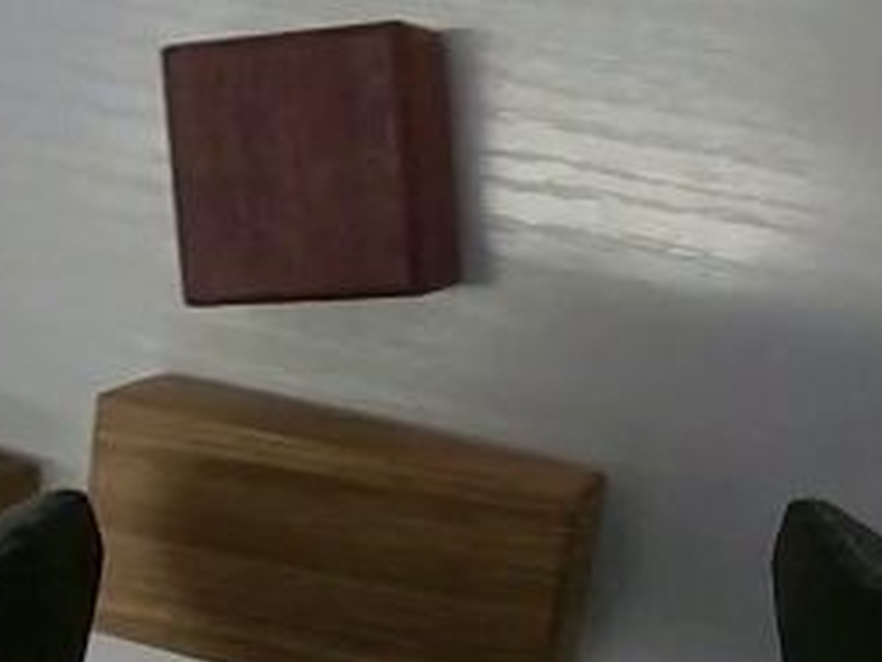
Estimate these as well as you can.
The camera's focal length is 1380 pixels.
In camera coordinates, the dark reddish-brown block at <316, 190> has a depth of 15.2 cm.
The true width of the dark reddish-brown block at <316, 190> is 3.2 cm.
